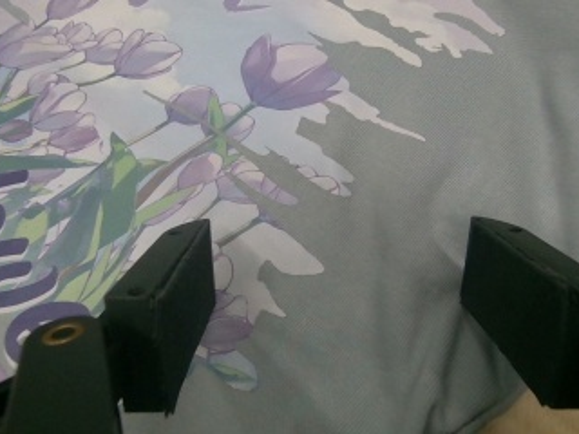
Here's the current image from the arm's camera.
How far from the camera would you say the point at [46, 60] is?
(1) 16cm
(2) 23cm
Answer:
1
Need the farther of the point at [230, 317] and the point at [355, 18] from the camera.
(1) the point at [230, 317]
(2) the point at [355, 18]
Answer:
2
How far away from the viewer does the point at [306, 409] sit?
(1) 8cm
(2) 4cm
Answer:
1
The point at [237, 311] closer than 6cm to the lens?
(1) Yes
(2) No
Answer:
2
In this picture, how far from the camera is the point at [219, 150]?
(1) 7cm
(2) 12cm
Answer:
2
